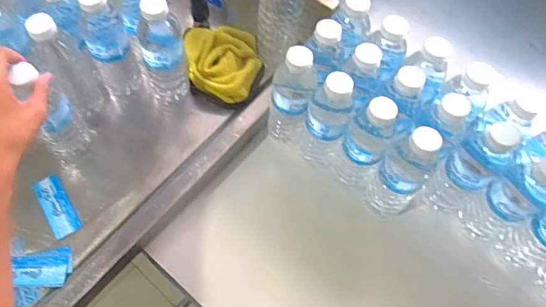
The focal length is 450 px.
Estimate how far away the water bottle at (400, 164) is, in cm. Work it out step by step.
Edge pixels: (431, 127), (379, 212)
Physical size ≈ 12.4 cm
Size in pixels = √((431 - 379)² + (212 - 127)²) = 100 px
Distance = focal length × physical size / size in pixels = 450 × 12.4 / 100 = 55.8 cm
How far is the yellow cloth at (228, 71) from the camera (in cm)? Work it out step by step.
Edge pixels: (225, 26), (225, 106)
Physical size ≈ 12.1 cm
Size in pixels = 106 - 26 = 80 px
Distance = focal length × physical size / size in pixels = 450 × 12.1 / 80 = 68.1 cm
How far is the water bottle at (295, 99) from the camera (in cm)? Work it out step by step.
Edge pixels: (307, 47), (273, 138)
Physical size ≈ 13.4 cm
Size in pixels = √((307 - 273)² + (138 - 47)²) = 97 px
Distance = focal length × physical size / size in pixels = 450 × 13.4 / 97 = 62.2 cm
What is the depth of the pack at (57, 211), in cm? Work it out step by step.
Edge pixels: (43, 178), (70, 235)
Physical size ≈ 8.5 cm
Size in pixels = √((70 - 43)² + (235 - 178)²) = 63 px
Distance = focal length × physical size / size in pixels = 450 × 8.5 / 63 = 60.7 cm
